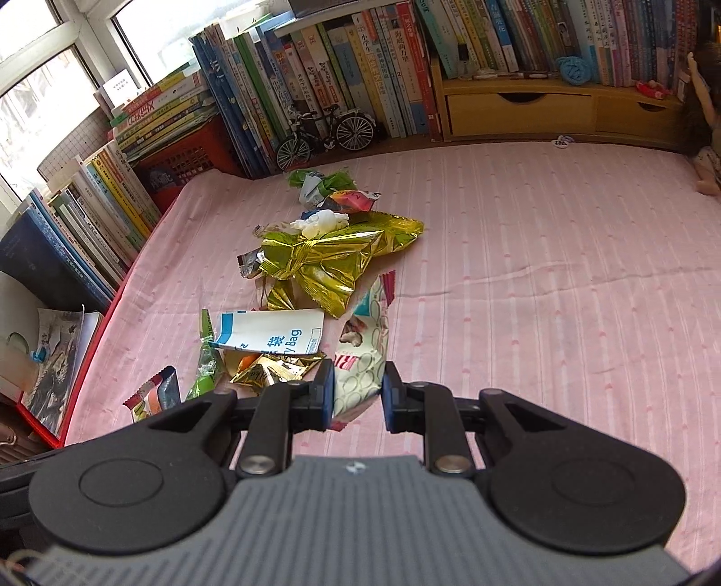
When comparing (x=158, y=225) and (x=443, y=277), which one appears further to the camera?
(x=158, y=225)

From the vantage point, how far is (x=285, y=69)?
1.476ft

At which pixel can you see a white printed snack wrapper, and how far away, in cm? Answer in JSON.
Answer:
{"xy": [365, 356], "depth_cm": 13.1}

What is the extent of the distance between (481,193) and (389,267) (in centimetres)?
15.9

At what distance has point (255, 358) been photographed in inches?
12.12

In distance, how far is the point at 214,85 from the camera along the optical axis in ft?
1.445

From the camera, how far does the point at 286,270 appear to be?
1.072ft

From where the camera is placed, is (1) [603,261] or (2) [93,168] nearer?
(1) [603,261]

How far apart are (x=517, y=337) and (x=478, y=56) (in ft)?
1.429

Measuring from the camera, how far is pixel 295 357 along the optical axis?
11.94 inches

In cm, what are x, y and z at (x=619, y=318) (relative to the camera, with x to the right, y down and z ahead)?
(24.8, 3.0, 24.5)

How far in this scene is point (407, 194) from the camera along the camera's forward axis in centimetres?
42.8

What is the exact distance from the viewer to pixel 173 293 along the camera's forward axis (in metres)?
0.448

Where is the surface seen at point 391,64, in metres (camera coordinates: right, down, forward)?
(0.054, -0.343, 0.434)

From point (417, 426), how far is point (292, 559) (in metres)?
0.062

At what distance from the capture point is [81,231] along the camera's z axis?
420mm

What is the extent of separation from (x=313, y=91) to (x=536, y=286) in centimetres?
44.7

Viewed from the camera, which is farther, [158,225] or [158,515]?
[158,225]
